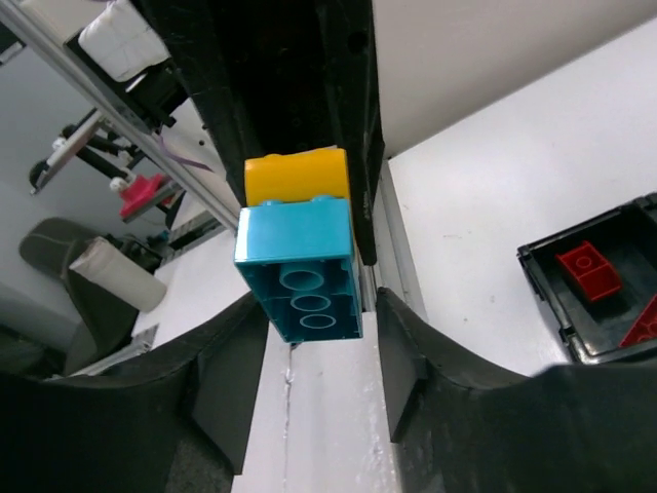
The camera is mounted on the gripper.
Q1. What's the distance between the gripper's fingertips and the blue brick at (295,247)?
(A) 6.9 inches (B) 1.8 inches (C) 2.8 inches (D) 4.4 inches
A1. (B)

